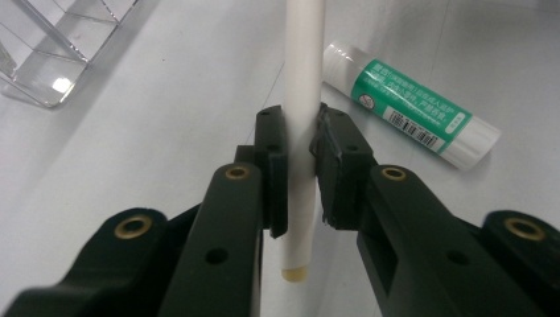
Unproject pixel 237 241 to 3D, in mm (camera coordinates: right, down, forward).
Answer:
(-8, 16, 55)

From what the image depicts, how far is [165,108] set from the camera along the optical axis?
0.623ft

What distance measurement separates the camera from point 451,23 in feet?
0.63

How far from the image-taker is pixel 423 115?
0.14 meters

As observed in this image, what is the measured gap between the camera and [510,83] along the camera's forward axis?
168 mm

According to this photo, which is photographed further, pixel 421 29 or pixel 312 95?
pixel 421 29

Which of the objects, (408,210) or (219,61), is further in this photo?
(219,61)

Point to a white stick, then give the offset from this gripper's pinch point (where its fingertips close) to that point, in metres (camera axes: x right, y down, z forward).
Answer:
(301,99), offset (0.002, -0.014, -0.018)

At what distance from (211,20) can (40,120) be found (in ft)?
0.46

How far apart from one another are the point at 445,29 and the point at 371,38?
4.9cm

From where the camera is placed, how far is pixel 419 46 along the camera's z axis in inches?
7.34

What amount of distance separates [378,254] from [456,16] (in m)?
0.20

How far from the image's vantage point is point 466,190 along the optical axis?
0.482 feet

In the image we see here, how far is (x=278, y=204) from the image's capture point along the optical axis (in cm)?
7.9

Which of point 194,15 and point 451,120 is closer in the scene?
point 451,120

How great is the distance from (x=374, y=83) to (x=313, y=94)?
0.244 ft

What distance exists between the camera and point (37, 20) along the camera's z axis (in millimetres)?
174

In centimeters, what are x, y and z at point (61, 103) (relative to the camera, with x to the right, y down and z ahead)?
(-15.6, -3.9, 20.2)
